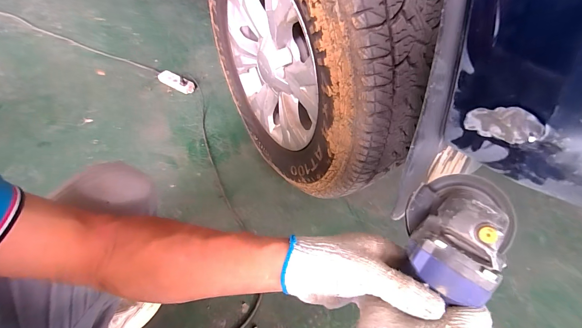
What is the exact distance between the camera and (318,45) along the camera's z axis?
18.23 inches

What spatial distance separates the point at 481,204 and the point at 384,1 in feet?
0.977

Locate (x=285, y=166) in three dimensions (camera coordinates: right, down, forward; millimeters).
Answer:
(-14, 6, 794)

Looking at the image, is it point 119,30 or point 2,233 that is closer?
point 2,233

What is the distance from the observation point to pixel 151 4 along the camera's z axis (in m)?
1.807

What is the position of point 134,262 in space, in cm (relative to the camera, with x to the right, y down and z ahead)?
(-16.7, 10.5, 30.7)

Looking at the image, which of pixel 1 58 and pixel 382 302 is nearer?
pixel 382 302

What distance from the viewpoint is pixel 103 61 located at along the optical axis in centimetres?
132.0

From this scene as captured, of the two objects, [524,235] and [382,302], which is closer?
[382,302]

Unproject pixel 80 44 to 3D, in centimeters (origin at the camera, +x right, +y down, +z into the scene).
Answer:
(-101.9, -57.8, 139.5)

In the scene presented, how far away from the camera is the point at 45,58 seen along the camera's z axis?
1.306 m

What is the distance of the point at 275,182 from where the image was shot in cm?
88.3

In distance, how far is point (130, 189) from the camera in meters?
0.378

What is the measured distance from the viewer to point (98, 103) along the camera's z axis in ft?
3.738

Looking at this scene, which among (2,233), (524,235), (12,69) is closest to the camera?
(2,233)

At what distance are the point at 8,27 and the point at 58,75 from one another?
544mm

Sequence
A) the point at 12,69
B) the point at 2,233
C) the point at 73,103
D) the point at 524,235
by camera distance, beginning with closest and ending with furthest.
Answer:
the point at 2,233, the point at 524,235, the point at 73,103, the point at 12,69

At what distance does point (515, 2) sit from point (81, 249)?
0.440 meters

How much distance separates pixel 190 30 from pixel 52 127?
92.0 centimetres

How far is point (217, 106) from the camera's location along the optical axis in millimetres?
1156

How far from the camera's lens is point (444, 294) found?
0.769ft

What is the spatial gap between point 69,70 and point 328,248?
150.1 centimetres

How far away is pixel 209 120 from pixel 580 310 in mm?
1186
